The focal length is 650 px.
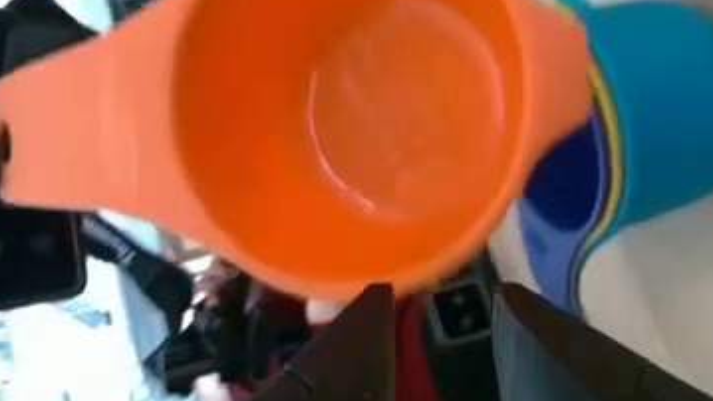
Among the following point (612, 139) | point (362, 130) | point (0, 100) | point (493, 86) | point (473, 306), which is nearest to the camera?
point (493, 86)

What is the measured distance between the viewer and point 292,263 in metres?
0.128

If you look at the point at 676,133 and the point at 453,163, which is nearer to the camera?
the point at 453,163

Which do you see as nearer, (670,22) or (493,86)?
(493,86)

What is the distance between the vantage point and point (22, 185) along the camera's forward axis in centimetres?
16.2

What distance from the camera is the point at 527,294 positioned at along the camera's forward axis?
0.096 meters

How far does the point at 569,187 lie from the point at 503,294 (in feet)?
0.529

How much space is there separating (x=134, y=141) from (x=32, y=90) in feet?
0.126

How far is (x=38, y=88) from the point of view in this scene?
155 millimetres

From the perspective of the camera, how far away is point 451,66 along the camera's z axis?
0.129 metres

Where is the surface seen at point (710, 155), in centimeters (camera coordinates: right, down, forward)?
(11.2, -1.4, 19.6)

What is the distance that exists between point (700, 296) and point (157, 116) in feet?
0.745

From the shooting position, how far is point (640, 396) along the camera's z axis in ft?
0.210

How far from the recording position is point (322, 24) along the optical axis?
139mm

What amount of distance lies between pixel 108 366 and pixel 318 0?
9.892 ft

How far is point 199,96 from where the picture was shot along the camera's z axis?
13.3cm

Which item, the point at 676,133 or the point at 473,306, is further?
the point at 473,306

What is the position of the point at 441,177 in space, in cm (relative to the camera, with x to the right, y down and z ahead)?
(1.8, -0.5, 13.3)

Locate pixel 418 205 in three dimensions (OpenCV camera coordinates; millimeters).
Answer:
(13, 1, 136)

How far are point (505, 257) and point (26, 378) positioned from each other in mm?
2888

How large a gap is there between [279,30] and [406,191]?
4.3 centimetres

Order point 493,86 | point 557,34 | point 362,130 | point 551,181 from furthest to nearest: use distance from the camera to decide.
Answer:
point 551,181
point 362,130
point 493,86
point 557,34

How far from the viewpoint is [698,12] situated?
0.208 meters
